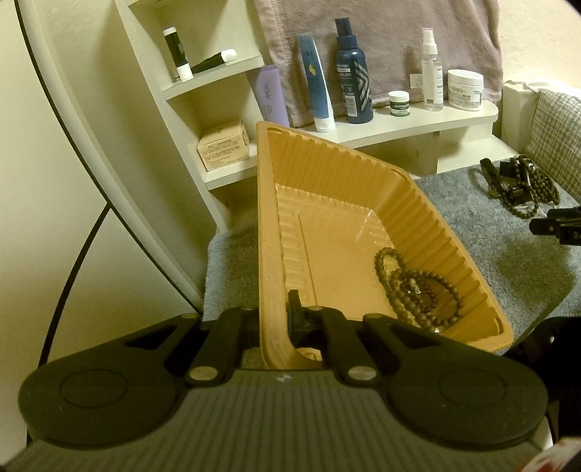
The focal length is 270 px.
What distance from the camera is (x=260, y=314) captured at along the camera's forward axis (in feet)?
0.36

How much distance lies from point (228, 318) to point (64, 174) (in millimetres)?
358

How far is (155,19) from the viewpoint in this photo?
0.24 m

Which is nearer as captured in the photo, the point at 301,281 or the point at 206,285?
the point at 301,281

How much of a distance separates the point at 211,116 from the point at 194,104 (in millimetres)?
32

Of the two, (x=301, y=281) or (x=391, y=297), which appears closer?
(x=301, y=281)

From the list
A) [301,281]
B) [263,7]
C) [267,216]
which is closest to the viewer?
[267,216]

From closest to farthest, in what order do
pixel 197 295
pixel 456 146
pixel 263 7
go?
pixel 263 7 < pixel 456 146 < pixel 197 295

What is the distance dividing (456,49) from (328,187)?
0.34 meters

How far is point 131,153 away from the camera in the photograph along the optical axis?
1.277ft

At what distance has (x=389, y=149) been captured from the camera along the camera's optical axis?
1.408 feet

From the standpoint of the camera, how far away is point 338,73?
31.6 cm

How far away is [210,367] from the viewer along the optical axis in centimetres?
6.0

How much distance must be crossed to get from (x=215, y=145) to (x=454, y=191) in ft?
1.15

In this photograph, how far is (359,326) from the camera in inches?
3.47

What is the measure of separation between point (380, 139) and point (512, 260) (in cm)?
23.5

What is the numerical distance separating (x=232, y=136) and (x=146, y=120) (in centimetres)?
16.3

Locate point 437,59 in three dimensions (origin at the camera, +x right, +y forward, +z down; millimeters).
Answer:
(225, 290, -252)

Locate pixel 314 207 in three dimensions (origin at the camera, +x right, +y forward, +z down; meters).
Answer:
(0.034, 0.306, -0.027)

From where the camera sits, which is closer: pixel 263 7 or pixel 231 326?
pixel 231 326

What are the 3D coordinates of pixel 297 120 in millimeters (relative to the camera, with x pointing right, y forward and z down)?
(20, 372, -162)

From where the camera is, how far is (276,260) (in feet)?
0.45

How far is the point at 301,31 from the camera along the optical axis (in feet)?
0.95
